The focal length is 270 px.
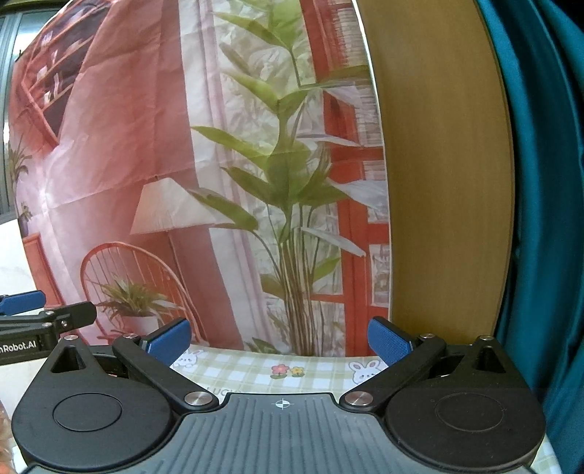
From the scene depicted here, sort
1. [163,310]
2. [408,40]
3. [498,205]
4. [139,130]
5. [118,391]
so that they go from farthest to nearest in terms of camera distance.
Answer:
1. [163,310]
2. [139,130]
3. [498,205]
4. [408,40]
5. [118,391]

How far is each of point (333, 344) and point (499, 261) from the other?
0.466m

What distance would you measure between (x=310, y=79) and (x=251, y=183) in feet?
0.827

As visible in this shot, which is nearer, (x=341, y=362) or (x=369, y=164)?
(x=369, y=164)

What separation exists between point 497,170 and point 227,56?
636mm

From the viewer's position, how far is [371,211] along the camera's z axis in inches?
21.09

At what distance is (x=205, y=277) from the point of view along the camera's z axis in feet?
2.183

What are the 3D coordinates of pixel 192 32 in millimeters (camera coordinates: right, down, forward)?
(-207, -505, 443)

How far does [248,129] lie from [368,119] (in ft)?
0.797

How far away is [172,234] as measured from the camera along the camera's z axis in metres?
0.626

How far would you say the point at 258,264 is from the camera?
0.625 meters

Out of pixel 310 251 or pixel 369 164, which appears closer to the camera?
pixel 369 164

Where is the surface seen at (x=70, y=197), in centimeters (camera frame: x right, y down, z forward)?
(-64.2, -17.2, 62.6)

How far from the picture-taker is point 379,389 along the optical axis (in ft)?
0.195

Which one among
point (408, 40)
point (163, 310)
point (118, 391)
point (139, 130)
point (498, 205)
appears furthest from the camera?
point (163, 310)

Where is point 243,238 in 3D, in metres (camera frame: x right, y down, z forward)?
(-0.089, -0.036, 0.606)

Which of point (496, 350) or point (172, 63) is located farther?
point (172, 63)

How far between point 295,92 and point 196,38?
0.903 feet

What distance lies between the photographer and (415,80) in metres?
0.436

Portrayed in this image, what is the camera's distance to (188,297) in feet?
2.302

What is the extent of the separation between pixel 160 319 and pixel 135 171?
0.437 meters

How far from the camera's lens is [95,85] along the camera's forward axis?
506 millimetres

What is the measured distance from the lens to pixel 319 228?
1.862 feet
